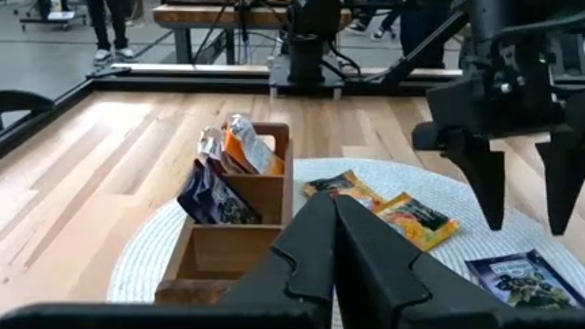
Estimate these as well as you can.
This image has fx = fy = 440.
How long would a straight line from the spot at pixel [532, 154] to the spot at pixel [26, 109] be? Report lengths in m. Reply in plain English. That's roughly 0.662 metres.
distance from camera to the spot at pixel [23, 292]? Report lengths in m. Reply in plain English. About 0.327 metres.
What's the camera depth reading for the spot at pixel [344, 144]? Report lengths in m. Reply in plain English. Its depth is about 0.557 metres.
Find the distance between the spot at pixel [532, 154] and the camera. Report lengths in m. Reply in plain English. Estimated at 0.528 metres.
